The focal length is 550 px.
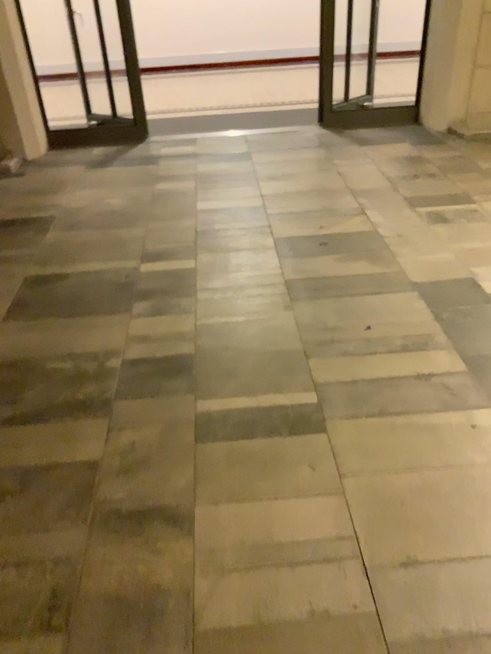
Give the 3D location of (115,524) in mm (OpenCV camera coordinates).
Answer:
(-375, 592, 1589)

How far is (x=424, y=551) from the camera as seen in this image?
1472mm

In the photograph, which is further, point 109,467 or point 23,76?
point 23,76

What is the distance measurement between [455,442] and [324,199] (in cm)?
218

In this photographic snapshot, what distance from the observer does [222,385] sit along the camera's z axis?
6.84 feet

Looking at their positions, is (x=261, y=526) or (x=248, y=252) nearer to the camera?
(x=261, y=526)

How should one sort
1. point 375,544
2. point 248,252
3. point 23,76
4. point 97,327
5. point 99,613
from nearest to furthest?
1. point 99,613
2. point 375,544
3. point 97,327
4. point 248,252
5. point 23,76

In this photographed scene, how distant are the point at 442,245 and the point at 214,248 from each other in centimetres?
125

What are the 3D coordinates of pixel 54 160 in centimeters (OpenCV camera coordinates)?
(-159, -132, 455)

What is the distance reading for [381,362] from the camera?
2.16 m

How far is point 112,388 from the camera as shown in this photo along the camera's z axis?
6.88 feet

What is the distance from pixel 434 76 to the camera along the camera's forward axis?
4.77 metres

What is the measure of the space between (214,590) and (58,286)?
188 centimetres

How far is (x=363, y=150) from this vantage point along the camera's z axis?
180 inches

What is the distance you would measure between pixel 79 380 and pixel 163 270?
2.99 feet

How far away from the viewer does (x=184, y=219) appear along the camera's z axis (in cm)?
342

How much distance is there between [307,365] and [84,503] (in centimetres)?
97

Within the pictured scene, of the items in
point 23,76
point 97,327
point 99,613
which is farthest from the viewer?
point 23,76

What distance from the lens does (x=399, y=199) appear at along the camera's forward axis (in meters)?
3.60

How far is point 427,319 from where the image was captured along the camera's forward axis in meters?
2.40

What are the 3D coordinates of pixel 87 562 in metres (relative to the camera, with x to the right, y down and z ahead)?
(-0.43, 0.66, 1.49)

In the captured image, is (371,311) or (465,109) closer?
(371,311)

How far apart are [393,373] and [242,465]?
73cm
